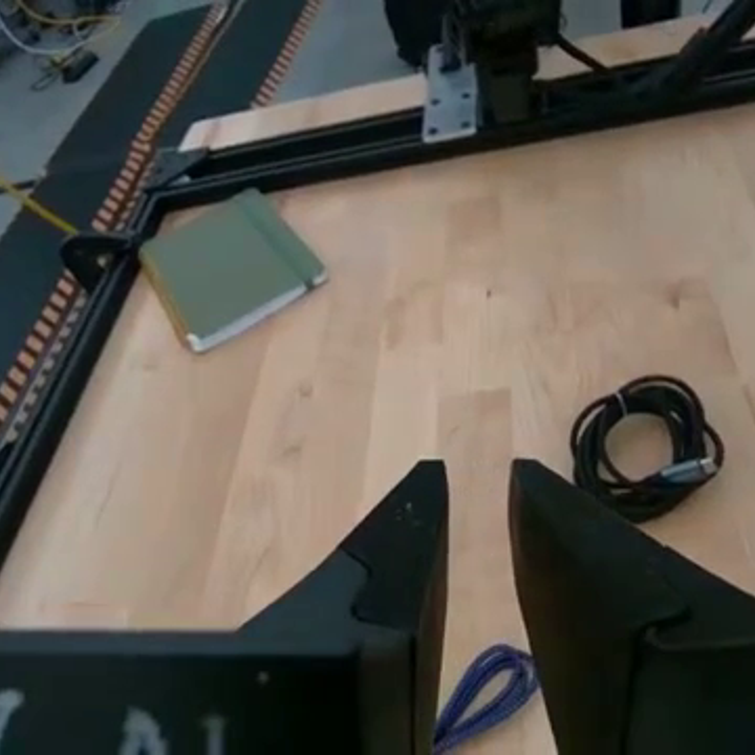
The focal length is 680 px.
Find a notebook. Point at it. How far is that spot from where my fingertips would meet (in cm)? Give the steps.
Where the fingertips would meet: pixel (479, 502), depth ~ 11.0 cm
Notebook: pixel (231, 265), depth ~ 60.1 cm
Ahead = object depth - fingertip depth = 60.1 - 11.0 = 49.1 cm
Right of the fingertips ~ -17.4 cm
Down from the fingertips ~ -12.4 cm
Total distance = sqrt(ahead**2 + right**2 + down**2) = sqrt(49.1**2 + (-17.4)**2 + (-12.4)**2) = 53.5 cm
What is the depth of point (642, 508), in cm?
36.4
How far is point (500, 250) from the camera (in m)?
0.541
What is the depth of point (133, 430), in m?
0.513
